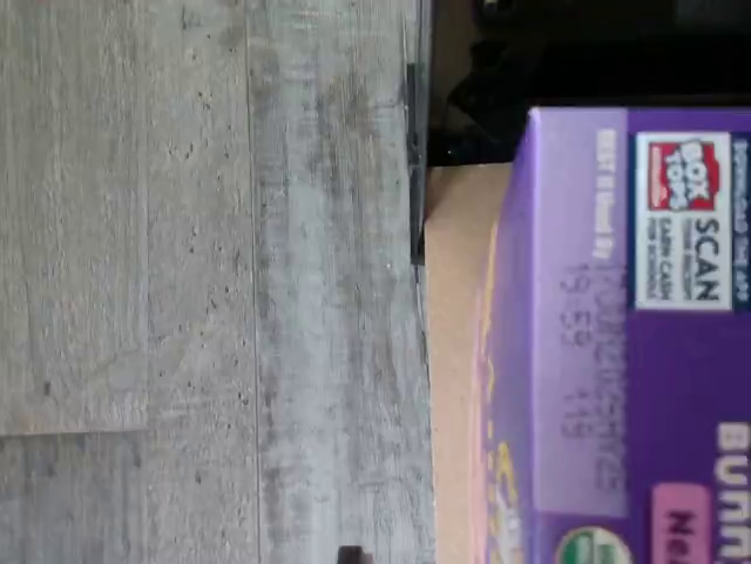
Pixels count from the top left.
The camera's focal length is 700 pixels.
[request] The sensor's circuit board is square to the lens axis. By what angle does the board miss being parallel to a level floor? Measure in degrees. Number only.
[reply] 8
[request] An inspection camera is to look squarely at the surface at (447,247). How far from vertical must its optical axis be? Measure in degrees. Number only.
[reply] 6
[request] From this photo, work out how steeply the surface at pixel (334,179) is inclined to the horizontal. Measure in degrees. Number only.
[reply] 0
